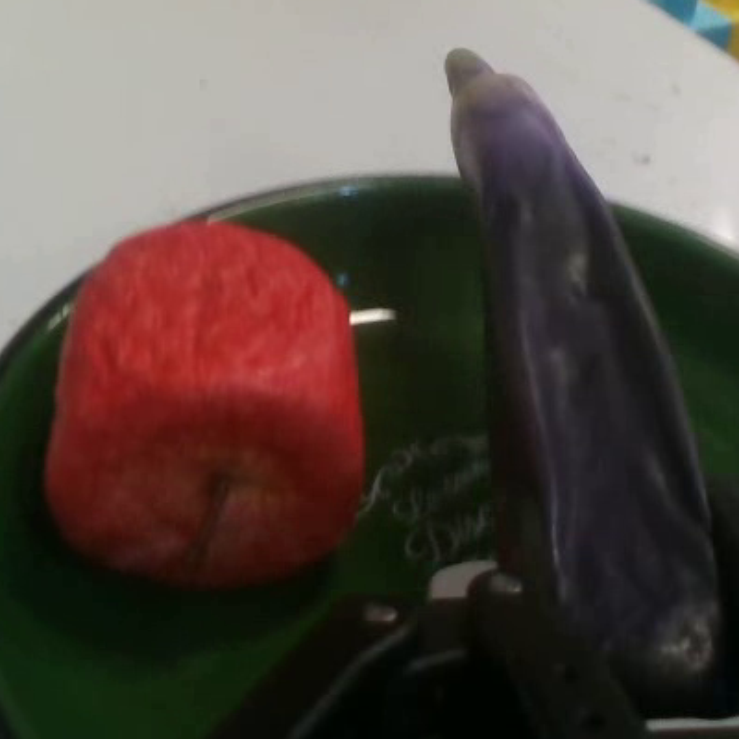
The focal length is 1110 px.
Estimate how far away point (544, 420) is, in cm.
17.0
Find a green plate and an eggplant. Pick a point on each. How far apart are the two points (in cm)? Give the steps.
Green plate: pixel (95, 673), depth ≈ 22.8 cm
Eggplant: pixel (595, 473), depth ≈ 16.6 cm
Gap in the image plane ≈ 10.3 cm
Depth gap = 22.8 - 16.6 = 6.2 cm
Distance = √(gap in the image plane² + depth gap²) = √(10.3² + 6.2²) = 12.0 cm
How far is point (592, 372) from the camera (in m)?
0.174
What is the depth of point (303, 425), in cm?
22.0
